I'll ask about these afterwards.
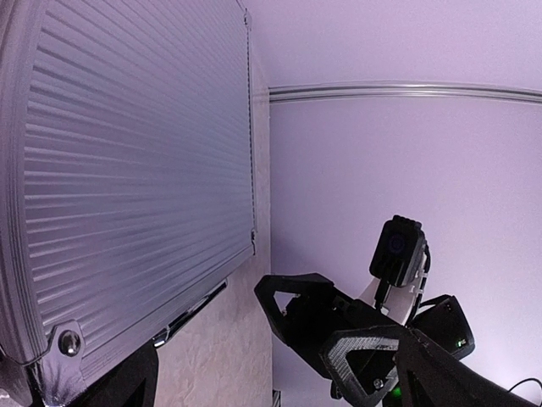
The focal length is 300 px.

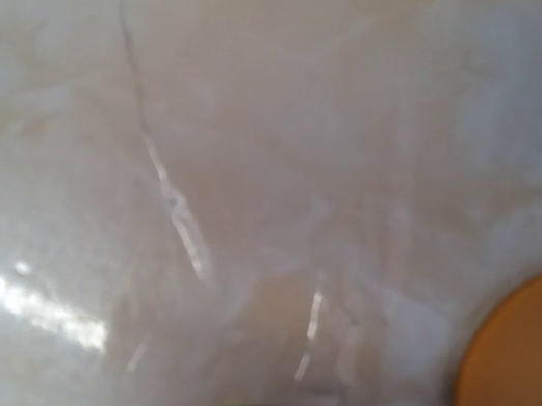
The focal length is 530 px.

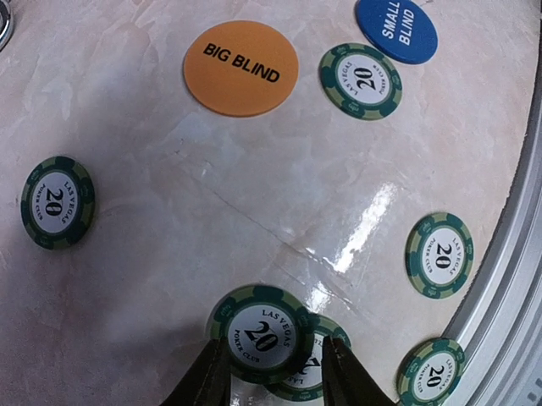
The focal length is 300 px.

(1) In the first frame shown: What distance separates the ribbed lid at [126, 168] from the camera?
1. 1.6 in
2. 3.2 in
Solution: 2. 3.2 in
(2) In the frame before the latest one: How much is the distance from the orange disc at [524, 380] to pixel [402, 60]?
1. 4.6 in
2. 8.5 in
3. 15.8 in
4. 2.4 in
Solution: 4. 2.4 in
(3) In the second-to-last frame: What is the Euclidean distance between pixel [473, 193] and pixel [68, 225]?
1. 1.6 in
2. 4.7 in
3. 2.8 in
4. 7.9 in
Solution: 3. 2.8 in
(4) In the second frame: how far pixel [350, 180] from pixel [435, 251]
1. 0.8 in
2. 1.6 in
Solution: 1. 0.8 in
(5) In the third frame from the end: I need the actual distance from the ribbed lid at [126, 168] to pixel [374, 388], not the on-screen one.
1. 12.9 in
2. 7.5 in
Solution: 2. 7.5 in
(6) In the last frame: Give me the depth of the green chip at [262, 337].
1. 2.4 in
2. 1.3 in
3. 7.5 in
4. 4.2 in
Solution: 4. 4.2 in
